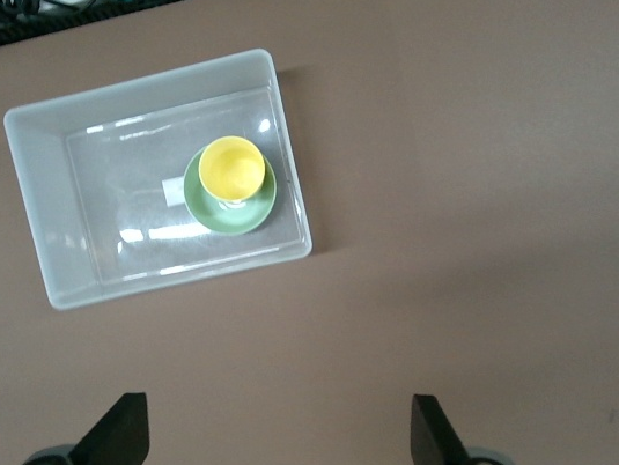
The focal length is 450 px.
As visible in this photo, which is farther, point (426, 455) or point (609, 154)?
point (609, 154)

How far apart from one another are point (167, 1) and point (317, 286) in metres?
0.436

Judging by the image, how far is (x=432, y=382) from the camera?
611 mm

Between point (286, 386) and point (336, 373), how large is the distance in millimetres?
72

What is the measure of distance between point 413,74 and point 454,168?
13.6cm

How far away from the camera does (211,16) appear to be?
610 mm

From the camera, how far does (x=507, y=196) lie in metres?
0.604

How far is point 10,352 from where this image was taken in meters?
0.625

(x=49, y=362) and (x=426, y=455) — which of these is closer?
(x=426, y=455)

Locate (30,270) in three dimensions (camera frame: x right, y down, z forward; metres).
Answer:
(-0.392, 0.053, 0.622)

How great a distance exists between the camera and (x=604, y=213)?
1.973 ft

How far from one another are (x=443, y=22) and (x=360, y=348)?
0.451 metres

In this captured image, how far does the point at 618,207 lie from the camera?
60.1 cm

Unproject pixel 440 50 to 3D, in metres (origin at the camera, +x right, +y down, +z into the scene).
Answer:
(0.173, -0.241, 0.603)

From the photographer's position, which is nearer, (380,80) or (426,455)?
(426,455)

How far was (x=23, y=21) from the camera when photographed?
24.32 inches

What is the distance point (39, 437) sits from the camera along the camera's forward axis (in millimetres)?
626

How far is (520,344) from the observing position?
60.7 centimetres

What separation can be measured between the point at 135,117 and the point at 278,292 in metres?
0.306

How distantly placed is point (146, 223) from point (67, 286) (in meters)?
0.127

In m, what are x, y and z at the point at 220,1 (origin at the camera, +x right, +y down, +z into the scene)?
(-0.119, -0.308, 0.609)
